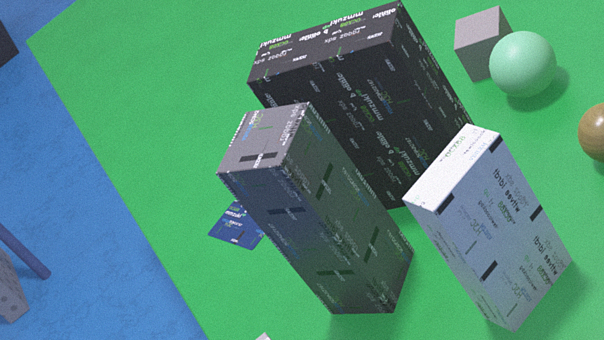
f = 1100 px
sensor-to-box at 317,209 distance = 37.6 in.
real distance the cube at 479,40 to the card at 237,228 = 13.5 in.
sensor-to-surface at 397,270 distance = 41.5 in.
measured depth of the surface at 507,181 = 35.3 in.
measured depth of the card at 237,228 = 49.5 in.
